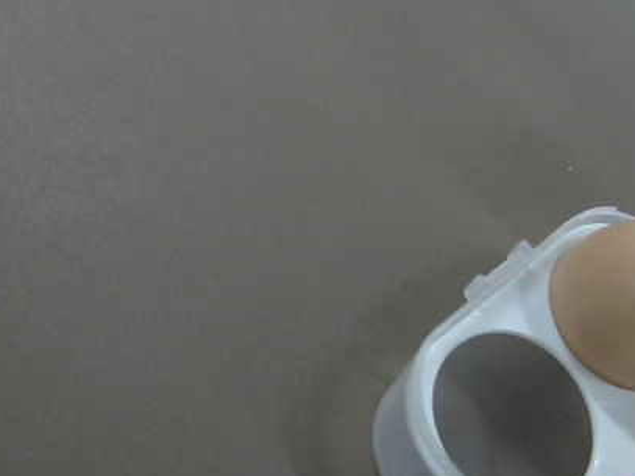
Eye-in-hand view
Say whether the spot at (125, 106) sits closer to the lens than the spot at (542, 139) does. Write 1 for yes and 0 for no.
1
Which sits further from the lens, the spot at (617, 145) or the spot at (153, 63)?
The spot at (617, 145)
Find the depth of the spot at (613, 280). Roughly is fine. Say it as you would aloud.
Seventeen centimetres
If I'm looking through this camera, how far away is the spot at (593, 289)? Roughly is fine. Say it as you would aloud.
Seventeen centimetres
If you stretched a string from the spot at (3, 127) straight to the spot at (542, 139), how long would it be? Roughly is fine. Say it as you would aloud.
Eighteen centimetres
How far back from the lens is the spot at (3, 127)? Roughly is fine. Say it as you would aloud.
Twenty-one centimetres
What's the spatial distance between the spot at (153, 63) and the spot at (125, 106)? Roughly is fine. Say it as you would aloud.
Two centimetres
